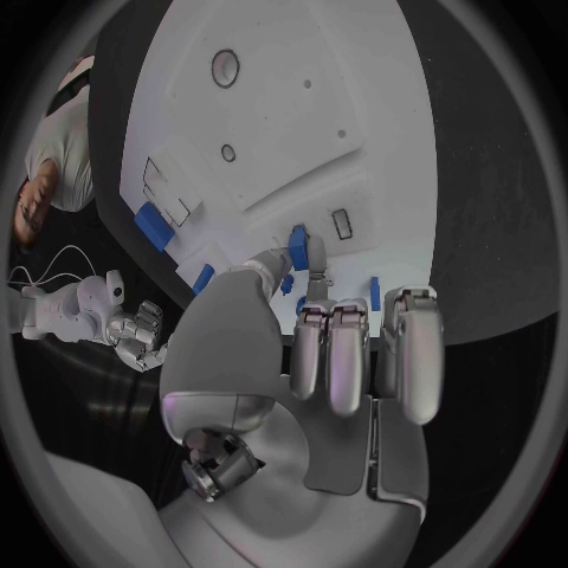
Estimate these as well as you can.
(1) the depth at the board at pixel 249,107, in cm? No need to be exact.
Solution: 8
(2) Based on this photo, what's the distance between the surface at 363,153 and the board at pixel 249,107, in cm? No need to be exact.
Solution: 8
(3) Compared with the surface at 295,115, is the surface at 278,165 farther from the camera? Write 1 for yes and 0 for no.
Solution: 1
